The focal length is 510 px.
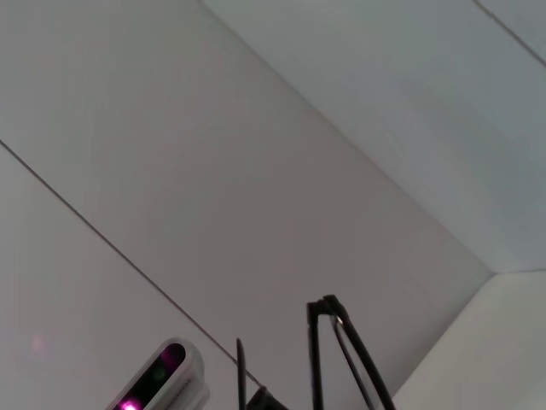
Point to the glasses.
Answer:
(314, 359)

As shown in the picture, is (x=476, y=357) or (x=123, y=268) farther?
(x=123, y=268)

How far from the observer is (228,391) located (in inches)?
33.50

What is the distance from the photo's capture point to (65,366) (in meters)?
0.839

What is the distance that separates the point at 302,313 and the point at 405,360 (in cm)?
18.3

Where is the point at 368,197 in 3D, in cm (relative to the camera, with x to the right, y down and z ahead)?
(14.6, -1.5, 84.4)

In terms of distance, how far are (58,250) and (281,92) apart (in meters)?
0.443

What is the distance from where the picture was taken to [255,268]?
33.42 inches

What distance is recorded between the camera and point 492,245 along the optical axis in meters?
0.775

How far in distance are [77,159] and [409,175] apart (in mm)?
530

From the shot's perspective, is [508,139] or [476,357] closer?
[508,139]

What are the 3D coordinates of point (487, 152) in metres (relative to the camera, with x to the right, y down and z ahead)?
(0.246, -0.064, 0.613)

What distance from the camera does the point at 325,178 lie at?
0.844m

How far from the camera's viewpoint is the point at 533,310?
0.667 meters

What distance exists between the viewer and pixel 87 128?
33.23 inches

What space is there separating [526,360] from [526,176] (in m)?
0.209

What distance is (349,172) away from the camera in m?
0.844

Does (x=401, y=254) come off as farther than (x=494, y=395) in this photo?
Yes
